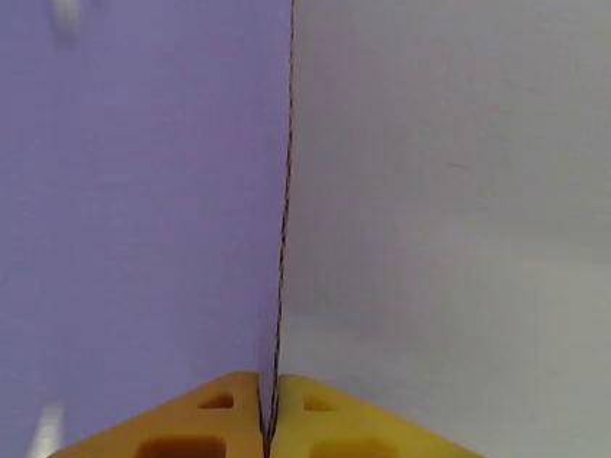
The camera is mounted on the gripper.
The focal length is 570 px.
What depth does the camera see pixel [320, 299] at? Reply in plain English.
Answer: The depth of pixel [320, 299] is 8.1 inches.
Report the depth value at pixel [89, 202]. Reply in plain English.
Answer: From where the picture was taken, pixel [89, 202] is about 8.6 inches away.
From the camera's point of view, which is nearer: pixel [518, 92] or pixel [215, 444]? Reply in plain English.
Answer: Of pixel [518, 92] and pixel [215, 444], the shallower in depth is pixel [215, 444].
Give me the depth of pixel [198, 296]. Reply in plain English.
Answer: Looking through the camera, pixel [198, 296] is about 8.1 inches away.
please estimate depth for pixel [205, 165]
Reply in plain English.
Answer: Pixel [205, 165] lies at roughly 8.2 inches from the camera.
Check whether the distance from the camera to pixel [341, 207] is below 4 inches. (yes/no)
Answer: No
